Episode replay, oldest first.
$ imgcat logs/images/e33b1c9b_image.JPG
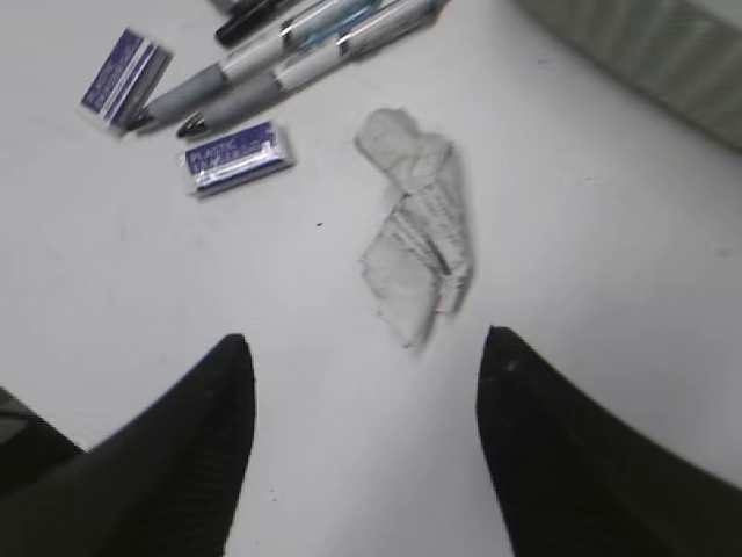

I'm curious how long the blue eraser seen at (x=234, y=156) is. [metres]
Approximately 0.048 m.

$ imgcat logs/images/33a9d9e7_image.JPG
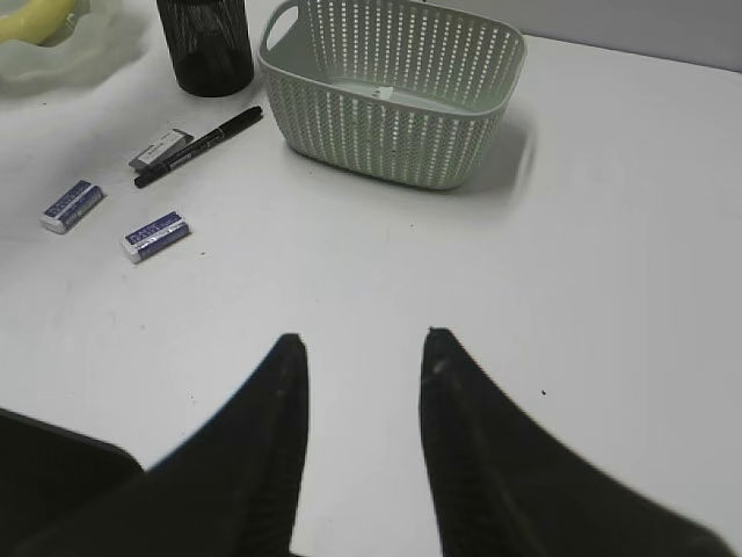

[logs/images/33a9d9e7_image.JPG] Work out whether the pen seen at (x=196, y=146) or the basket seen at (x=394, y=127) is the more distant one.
The farther one is the pen.

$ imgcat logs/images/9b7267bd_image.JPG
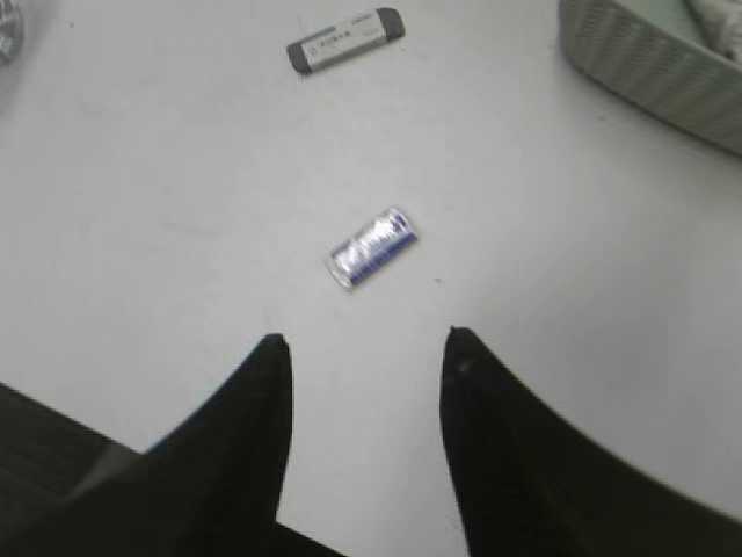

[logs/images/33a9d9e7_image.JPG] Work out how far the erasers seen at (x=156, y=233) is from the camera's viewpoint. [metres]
About 0.431 m.

